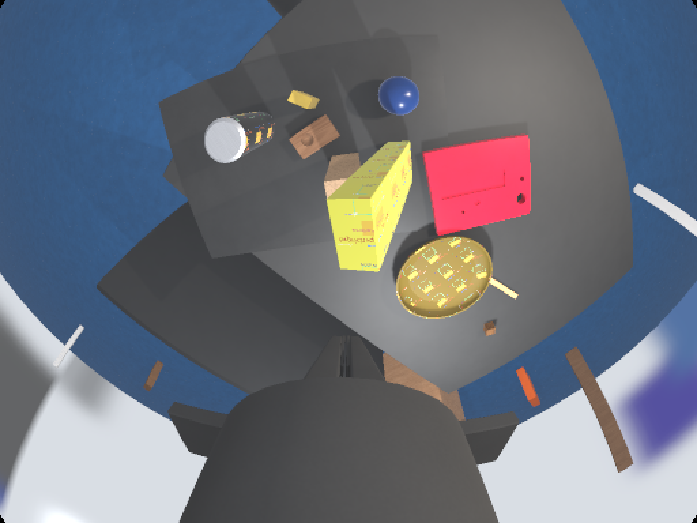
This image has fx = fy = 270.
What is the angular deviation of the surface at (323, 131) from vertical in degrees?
~89°

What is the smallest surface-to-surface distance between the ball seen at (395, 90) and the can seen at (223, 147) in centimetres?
~15.5 cm

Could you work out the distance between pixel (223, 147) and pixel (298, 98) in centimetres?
~10.6 cm

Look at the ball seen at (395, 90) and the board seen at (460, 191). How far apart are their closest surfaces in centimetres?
~6.9 cm

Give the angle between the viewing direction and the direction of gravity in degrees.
~34°

